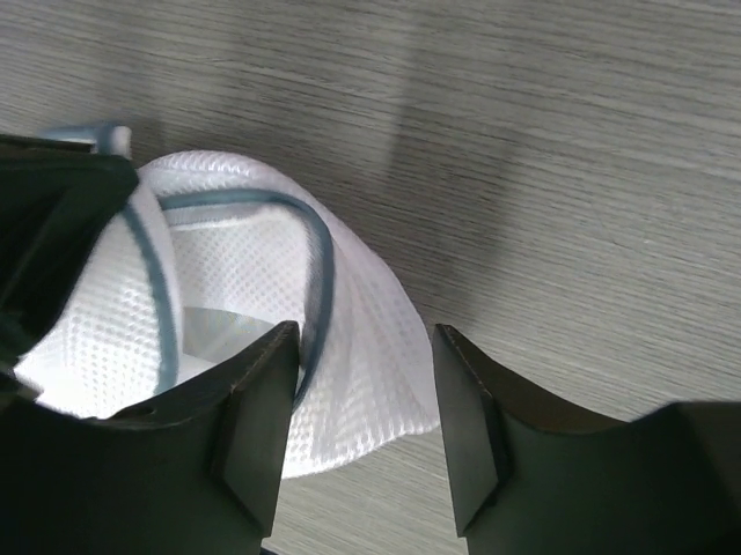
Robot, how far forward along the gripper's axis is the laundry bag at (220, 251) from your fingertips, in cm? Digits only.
4.3
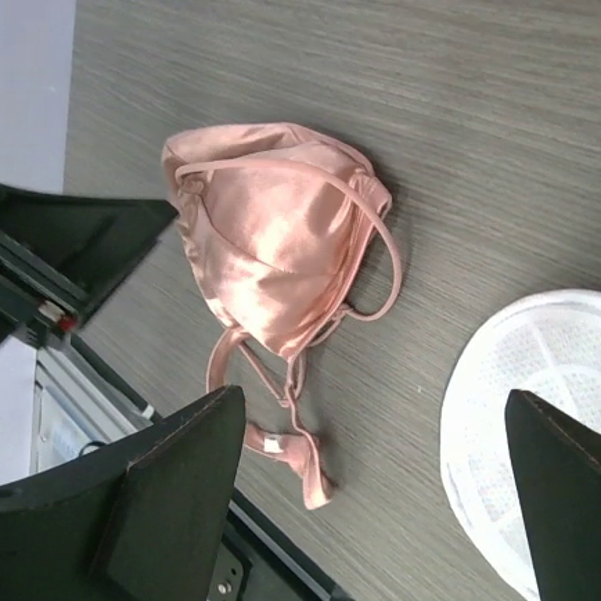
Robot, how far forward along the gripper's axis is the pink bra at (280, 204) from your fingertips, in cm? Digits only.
18.3
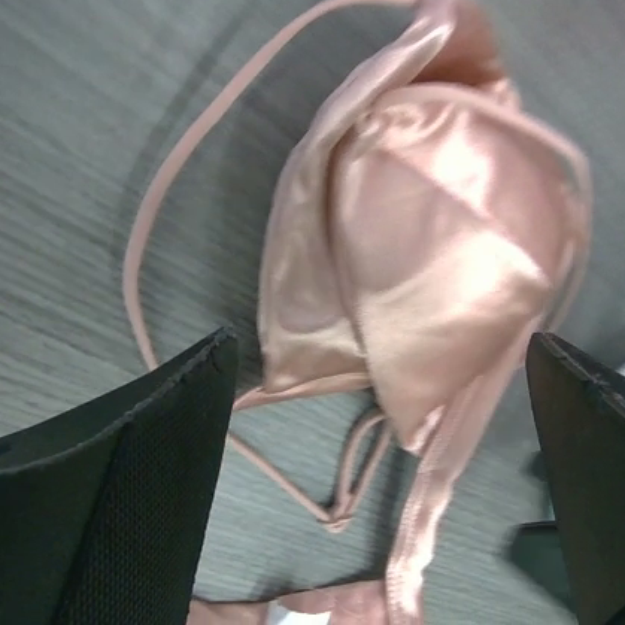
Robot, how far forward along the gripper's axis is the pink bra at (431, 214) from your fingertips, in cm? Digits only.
4.7
